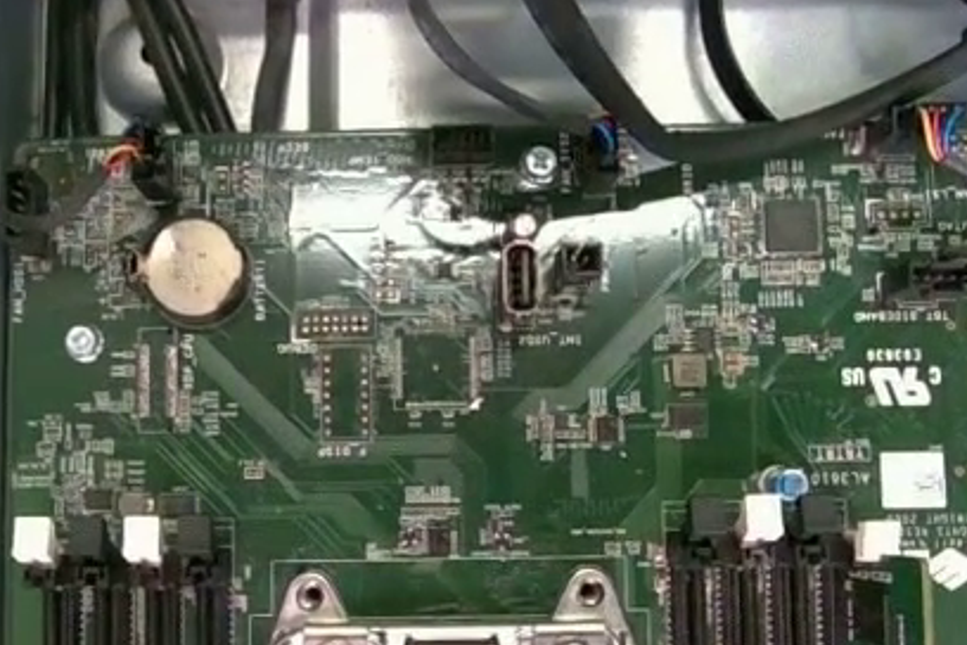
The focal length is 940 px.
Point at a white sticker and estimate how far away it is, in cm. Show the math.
Position in the image: (913, 477)
Edges: (880, 480), (944, 480)
Apparent size = 944 - 880 = 64 px
True size ≈ 1.3 cm
Distance = focal length * true size / apparent size = 940 * 1.3 / 64 = 19.1 cm
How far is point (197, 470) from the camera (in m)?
0.192
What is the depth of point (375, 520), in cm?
19.0
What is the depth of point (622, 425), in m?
0.191
